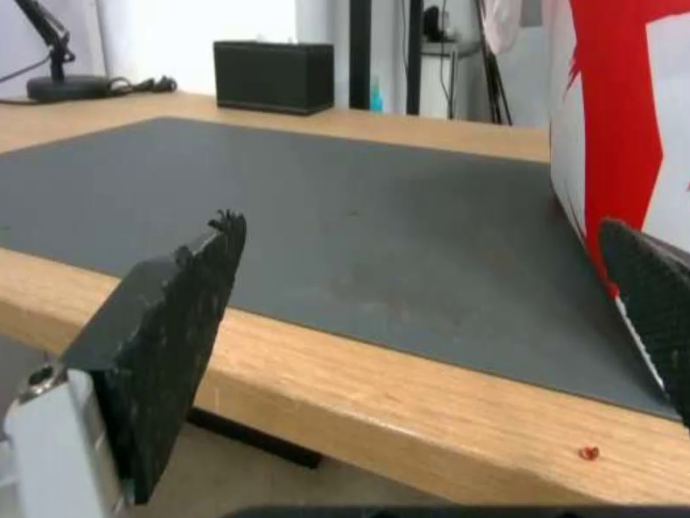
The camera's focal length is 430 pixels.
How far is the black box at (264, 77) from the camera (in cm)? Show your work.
Real size ≈ 22.8 cm
Edge pixels: (215, 75), (333, 80)
Size in pixels = √((333 − 215)² + (80 − 75)²) = 118 px
Distance = focal length × real size ÷ size in pixels = 430 × 22.8 ÷ 118 = 83.1 cm
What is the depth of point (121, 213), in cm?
39.0
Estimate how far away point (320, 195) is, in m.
0.441
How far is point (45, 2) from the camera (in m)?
1.019
